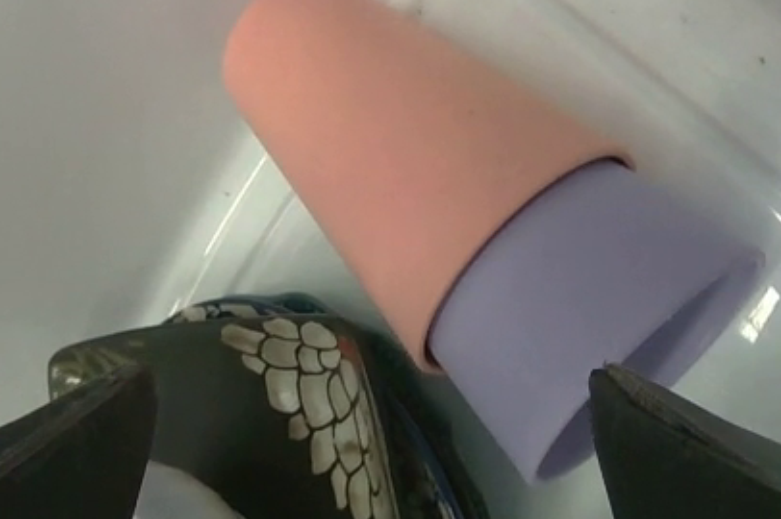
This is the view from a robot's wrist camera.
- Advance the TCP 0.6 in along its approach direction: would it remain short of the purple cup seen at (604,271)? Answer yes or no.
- yes
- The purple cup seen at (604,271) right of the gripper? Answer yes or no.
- yes
